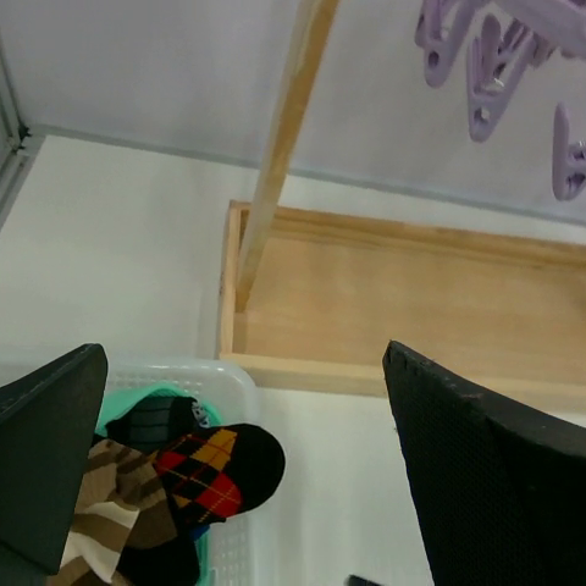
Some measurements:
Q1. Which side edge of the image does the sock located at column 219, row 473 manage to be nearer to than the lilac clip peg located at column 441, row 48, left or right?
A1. left

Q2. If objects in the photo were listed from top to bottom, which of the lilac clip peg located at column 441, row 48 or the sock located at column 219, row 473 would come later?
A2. the sock

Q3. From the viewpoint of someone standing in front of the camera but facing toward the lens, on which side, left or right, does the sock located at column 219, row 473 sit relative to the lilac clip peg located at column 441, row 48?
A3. right

